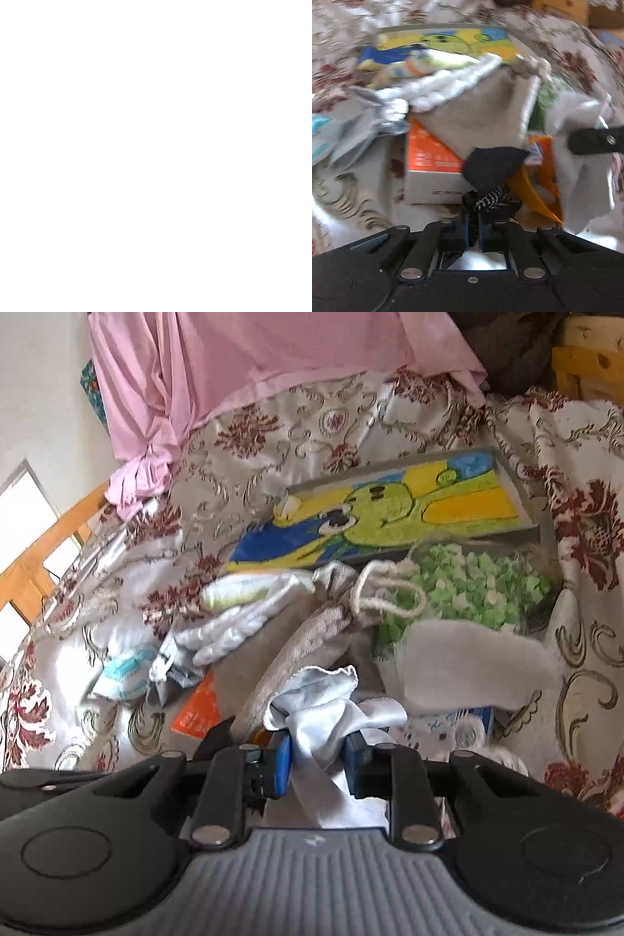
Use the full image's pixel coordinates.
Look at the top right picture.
1. Between point 532,267 and the black-and-white patterned fabric at 493,200, what's closest to the camera? Answer in a sentence.
It looks like point 532,267 is nearer.
2. Between point 331,90 and point 609,62, what's closest to the camera? Answer in a sentence.
It looks like point 331,90 is nearer.
3. Between point 489,126 and point 580,90, what's closest to the camera? Answer in a sentence.
It looks like point 489,126 is nearer.
